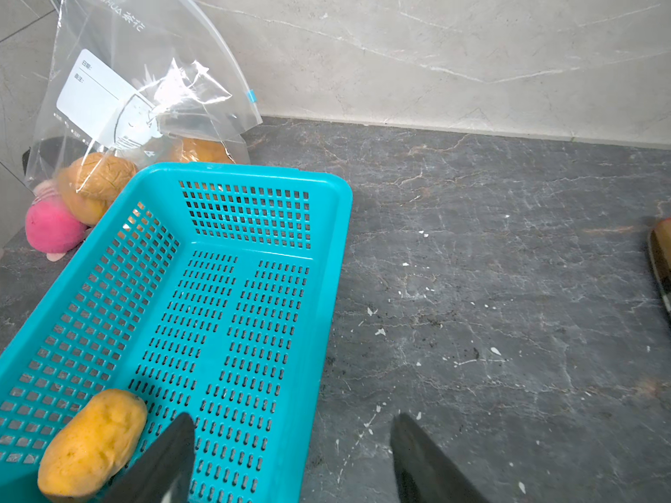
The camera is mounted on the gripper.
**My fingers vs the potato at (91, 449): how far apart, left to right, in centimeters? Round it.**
17 centimeters left

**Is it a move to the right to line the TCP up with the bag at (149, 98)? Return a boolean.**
false

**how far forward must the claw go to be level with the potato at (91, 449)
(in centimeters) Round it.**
roughly 9 centimeters

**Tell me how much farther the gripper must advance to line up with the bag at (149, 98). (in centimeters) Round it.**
roughly 31 centimeters

